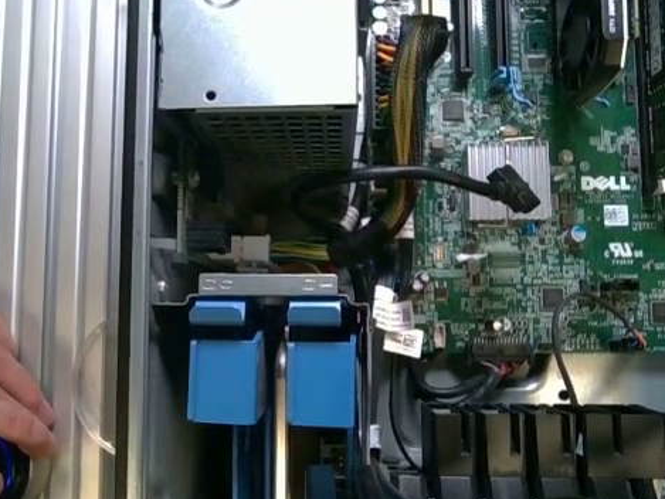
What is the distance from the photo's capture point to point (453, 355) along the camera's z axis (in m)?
0.31

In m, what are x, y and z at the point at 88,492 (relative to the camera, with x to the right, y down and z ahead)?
(-0.148, 0.148, 0.324)

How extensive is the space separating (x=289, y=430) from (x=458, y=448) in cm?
8.8

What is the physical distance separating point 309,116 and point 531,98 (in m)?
0.19

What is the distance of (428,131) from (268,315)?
183mm

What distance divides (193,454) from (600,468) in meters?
0.16

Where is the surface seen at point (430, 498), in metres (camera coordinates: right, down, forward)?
(0.040, 0.102, 0.227)

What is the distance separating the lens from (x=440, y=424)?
0.23 metres

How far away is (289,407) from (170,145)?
0.10 m

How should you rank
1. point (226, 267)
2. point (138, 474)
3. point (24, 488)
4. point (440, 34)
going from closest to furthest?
point (138, 474), point (226, 267), point (440, 34), point (24, 488)

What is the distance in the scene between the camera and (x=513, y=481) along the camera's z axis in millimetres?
227

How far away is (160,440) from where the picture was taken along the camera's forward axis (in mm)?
182

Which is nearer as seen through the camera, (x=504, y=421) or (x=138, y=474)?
(x=138, y=474)

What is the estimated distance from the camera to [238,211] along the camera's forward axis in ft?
0.83

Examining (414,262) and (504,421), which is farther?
(414,262)

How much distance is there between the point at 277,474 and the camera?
175 millimetres

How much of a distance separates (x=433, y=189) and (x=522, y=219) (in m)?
0.05

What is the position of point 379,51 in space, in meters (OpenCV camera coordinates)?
(0.025, -0.106, 0.304)

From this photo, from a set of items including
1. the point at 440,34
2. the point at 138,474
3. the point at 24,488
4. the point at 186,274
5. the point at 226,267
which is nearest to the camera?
the point at 138,474

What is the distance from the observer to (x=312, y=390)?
0.563 ft

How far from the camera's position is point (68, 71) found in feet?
1.17

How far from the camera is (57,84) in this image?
356mm

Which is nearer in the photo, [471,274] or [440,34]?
[440,34]
